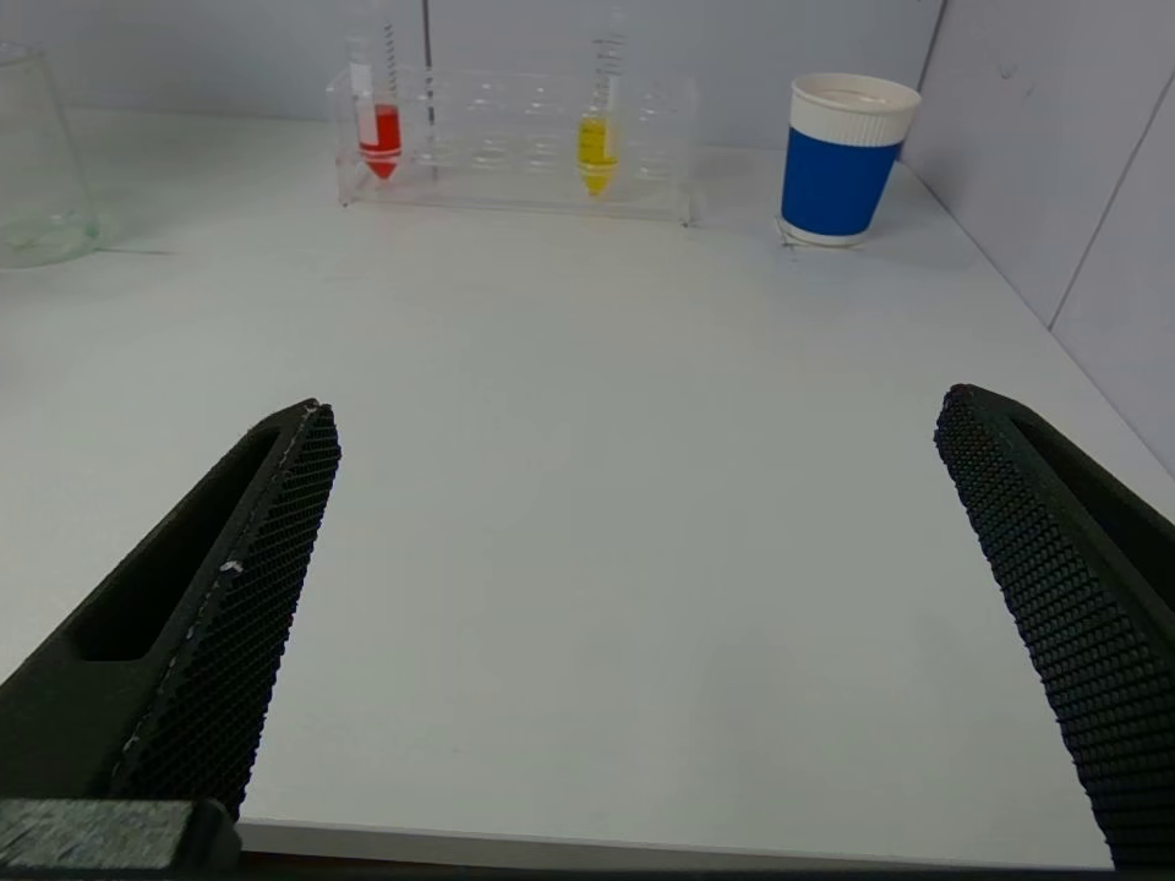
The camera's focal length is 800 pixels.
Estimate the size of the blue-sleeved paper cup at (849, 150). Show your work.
True size ≈ 11.0 cm
Edge pixels: (841, 245), (857, 75)
Size in the image = √((857 - 841)² + (245 - 75)²) = 171 px
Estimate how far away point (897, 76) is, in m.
0.64
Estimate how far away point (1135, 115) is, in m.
0.38
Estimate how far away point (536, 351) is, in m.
0.39
